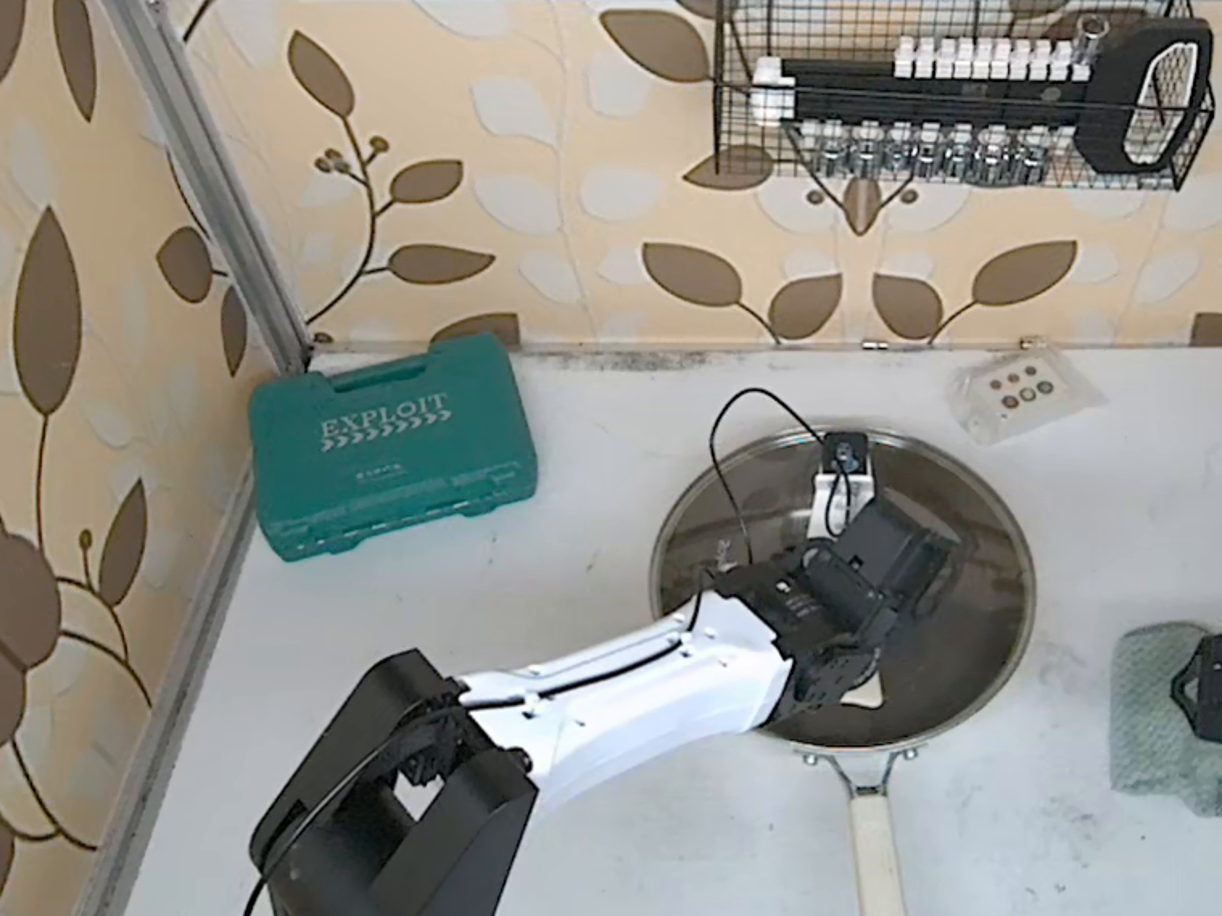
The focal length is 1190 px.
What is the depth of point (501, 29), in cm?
98.8
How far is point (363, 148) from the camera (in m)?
1.086
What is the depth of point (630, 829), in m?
0.903
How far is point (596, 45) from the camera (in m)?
1.002
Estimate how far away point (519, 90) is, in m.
1.031
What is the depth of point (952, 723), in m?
0.874
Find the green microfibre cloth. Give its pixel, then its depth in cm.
(1156, 746), 92.8 cm
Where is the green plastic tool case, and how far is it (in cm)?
(359, 448), 108.5 cm
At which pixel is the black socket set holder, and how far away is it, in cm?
(1132, 94), 85.0 cm
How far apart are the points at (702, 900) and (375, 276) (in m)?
0.701
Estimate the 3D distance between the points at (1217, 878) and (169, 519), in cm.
90.3
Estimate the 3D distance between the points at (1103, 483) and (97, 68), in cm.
93.1
